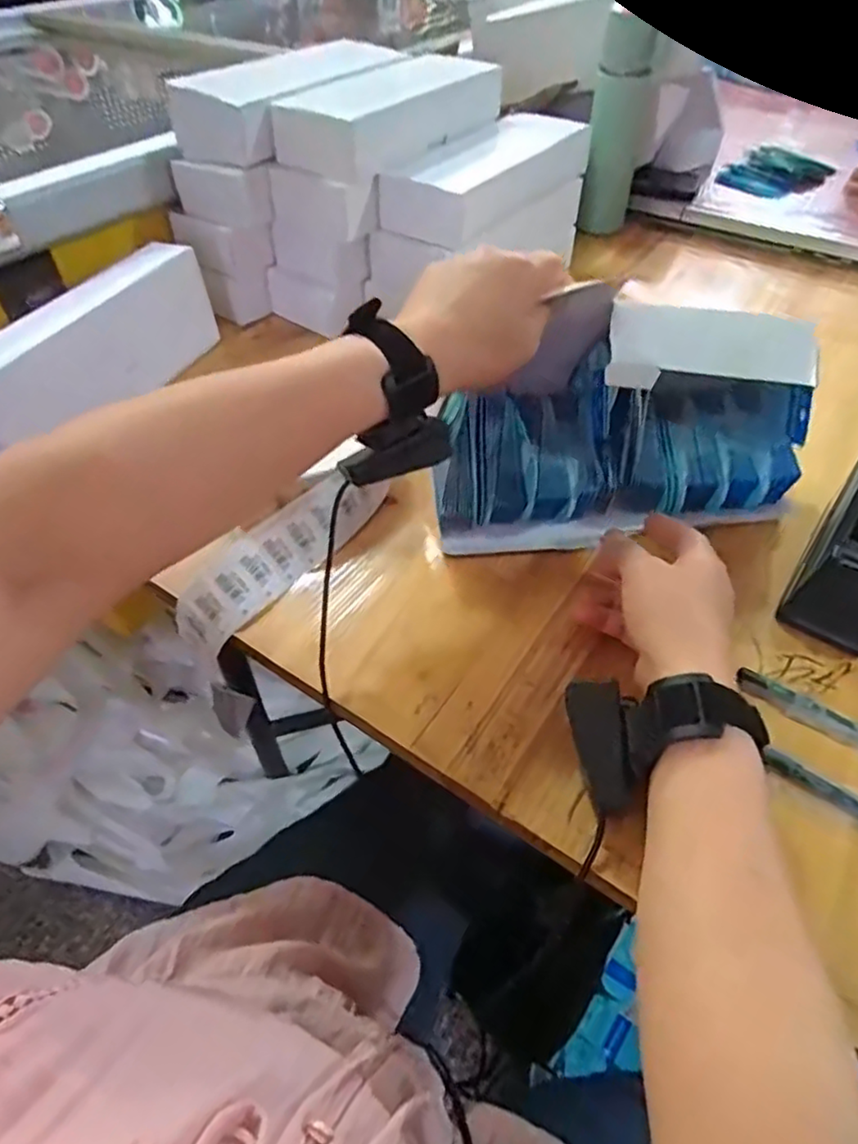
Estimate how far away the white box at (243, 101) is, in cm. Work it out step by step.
Edges: (169, 116), (402, 58)
True size ≈ 25.1 cm
Apparent size = √((402 - 169)² + (116 - 58)²) = 240 px
Focal length ≈ 650 px
Depth = focal length · true size / apparent size = 650 · 25.1 / 240 = 68.0 cm
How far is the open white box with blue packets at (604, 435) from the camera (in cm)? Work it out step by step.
Edges: (440, 416), (819, 364)
True size ≈ 28.0 cm
Apparent size = √((819 - 440)² + (416 - 364)²) = 383 px
Depth = focal length · true size / apparent size = 650 · 28.0 / 383 = 47.5 cm
